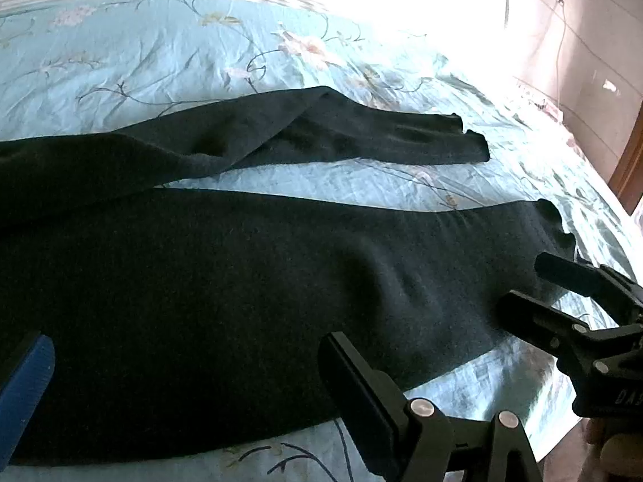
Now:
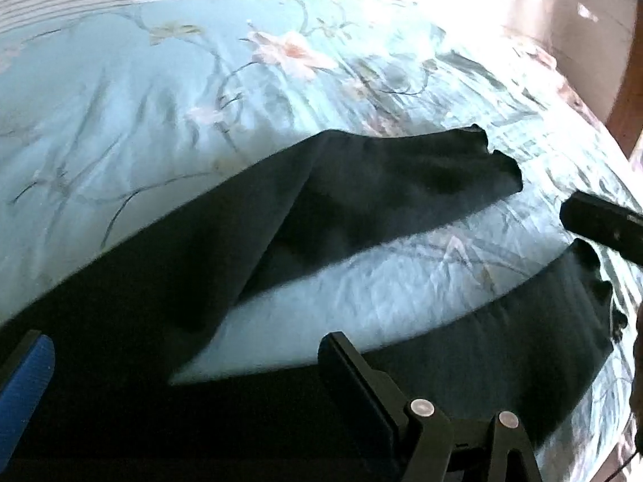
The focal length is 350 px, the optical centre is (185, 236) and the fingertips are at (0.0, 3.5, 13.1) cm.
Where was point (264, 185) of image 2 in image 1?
[272, 101]
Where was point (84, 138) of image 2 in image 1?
[142, 71]
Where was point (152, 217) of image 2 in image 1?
[191, 107]
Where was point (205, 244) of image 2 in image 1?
[227, 120]
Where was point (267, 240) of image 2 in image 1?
[273, 132]
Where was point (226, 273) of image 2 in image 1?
[241, 137]
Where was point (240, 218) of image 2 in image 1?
[253, 113]
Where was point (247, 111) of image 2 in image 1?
[269, 75]
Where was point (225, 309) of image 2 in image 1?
[238, 163]
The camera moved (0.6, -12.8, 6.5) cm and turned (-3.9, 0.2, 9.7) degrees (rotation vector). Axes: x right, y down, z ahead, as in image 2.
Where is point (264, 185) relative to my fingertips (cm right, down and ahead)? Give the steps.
Match in image 1: (272, 101)
Lens distortion: too large to triangulate
Depth ≈ 25.0 cm
Right of the camera ≈ 5.8 cm
Down from the camera ≈ -3.8 cm
Offset = (right, down, depth) - fingertips = (5.8, -3.8, 25.0) - (0.0, 3.5, 13.1) = (5.8, -7.3, 11.9) cm
Would the fingertips close on that exact spot? no
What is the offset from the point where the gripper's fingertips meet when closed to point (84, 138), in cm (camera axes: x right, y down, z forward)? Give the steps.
Match in image 1: (142, 71)
Lens distortion: too large to triangulate
Depth ≈ 33.0 cm
Right of the camera ≈ -10.1 cm
Down from the camera ≈ -9.8 cm
Offset = (right, down, depth) - fingertips = (-10.1, -9.8, 33.0) - (0.0, 3.5, 13.1) = (-10.1, -13.3, 19.9) cm
Would the fingertips close on that exact spot? no
